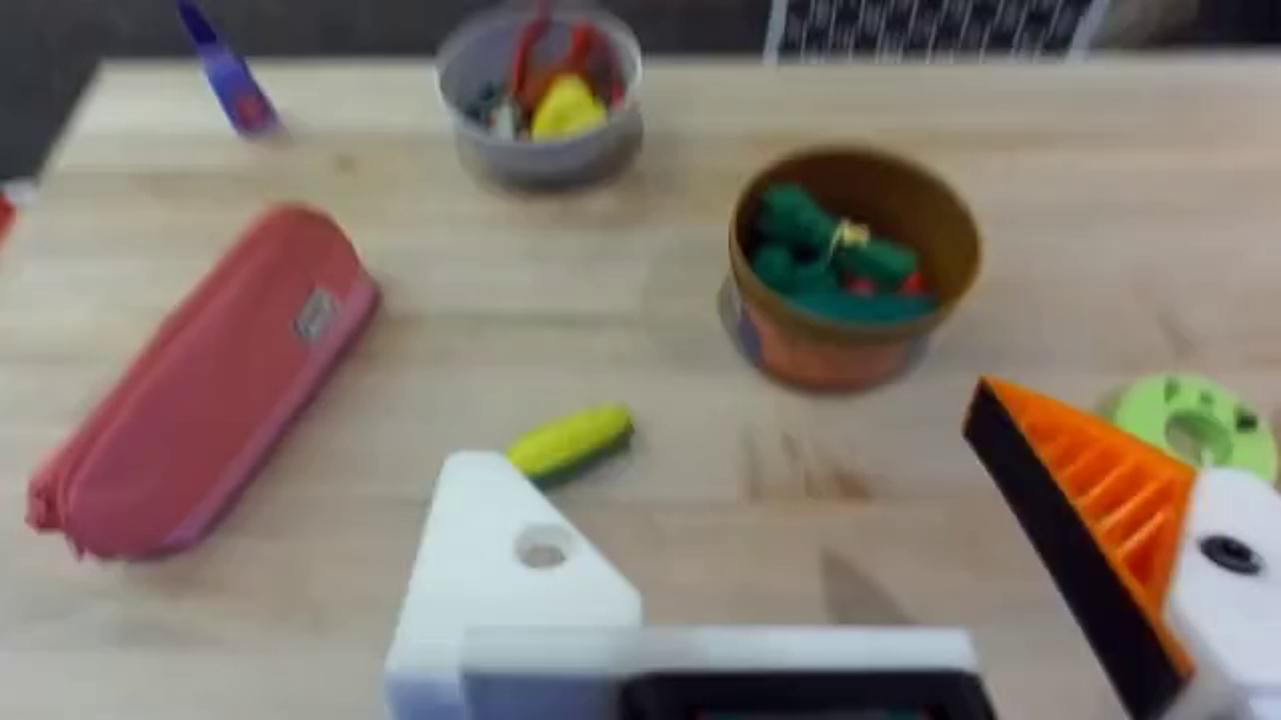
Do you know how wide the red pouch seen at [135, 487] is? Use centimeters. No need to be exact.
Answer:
It measures about 9cm.
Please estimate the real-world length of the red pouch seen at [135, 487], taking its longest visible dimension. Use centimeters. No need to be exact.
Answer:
I'd say 23cm.
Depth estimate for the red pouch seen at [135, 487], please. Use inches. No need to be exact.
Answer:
I'd estimate 15in.
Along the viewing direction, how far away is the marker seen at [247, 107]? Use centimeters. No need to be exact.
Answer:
60cm or so.
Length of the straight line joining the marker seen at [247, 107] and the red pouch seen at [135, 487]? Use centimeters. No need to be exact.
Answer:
About 36cm apart.
